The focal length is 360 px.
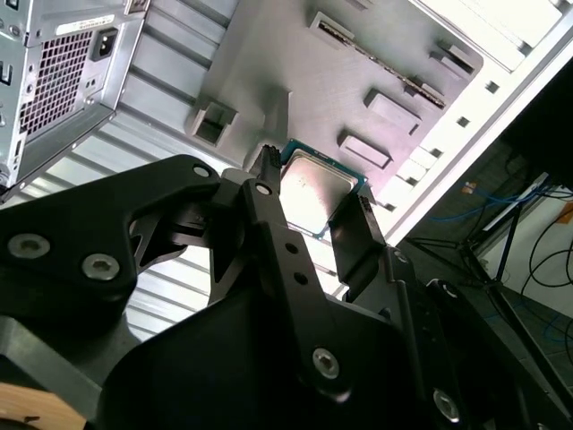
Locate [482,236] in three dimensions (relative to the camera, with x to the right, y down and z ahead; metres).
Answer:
(0.746, 0.091, 1.336)

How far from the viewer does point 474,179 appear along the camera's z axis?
1345 mm

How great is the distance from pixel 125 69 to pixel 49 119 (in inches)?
3.73

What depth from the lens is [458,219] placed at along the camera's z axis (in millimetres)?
1444

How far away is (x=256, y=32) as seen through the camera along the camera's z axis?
0.311m

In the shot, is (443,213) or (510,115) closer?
(510,115)

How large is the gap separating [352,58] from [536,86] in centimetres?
18.6

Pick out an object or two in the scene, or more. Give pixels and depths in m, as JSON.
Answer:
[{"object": "grey fixture plate", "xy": [295, 80], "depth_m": 0.332}, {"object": "cpu", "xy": [319, 183], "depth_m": 0.147}]

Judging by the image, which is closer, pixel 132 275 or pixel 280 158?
pixel 132 275

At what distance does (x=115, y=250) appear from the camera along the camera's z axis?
0.070m

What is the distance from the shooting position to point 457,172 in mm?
391

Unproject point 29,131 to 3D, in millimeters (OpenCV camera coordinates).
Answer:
(-175, -56, 239)

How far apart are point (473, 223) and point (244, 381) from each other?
5.223 ft

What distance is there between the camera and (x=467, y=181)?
1.350 metres

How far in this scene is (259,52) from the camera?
0.320 m

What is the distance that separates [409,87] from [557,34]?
140mm

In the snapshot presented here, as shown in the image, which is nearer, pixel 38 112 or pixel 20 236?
pixel 20 236

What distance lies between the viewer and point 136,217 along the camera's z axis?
8.2 centimetres
